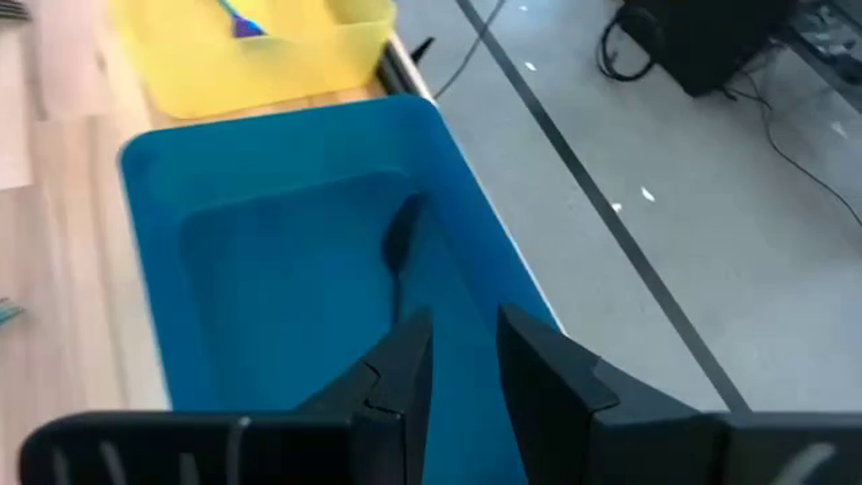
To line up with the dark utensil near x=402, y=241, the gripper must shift left.
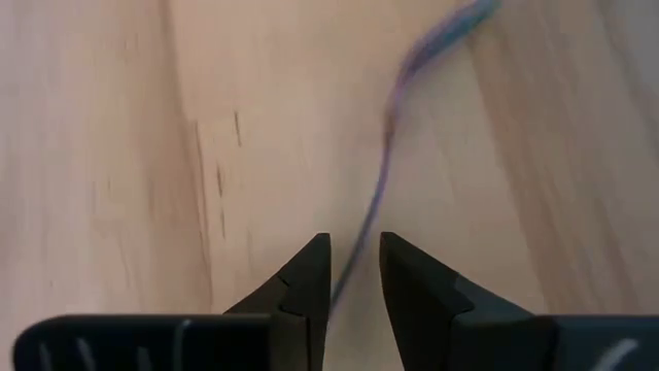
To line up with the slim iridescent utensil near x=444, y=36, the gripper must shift right.
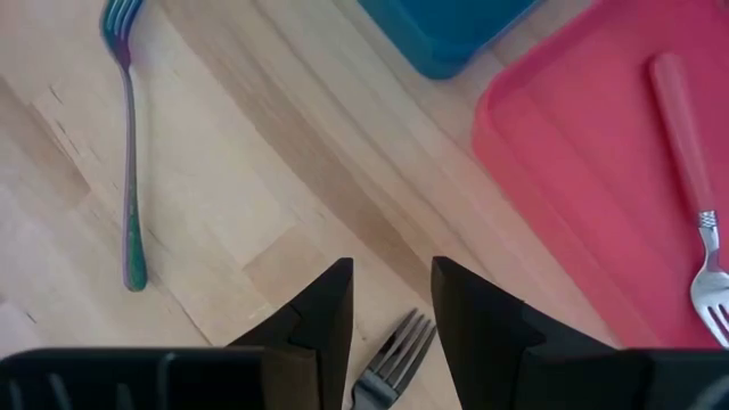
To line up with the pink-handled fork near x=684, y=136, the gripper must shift right.
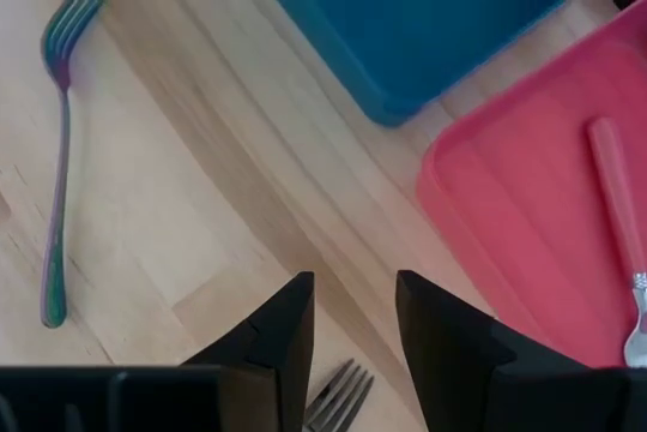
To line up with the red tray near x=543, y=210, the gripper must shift right.
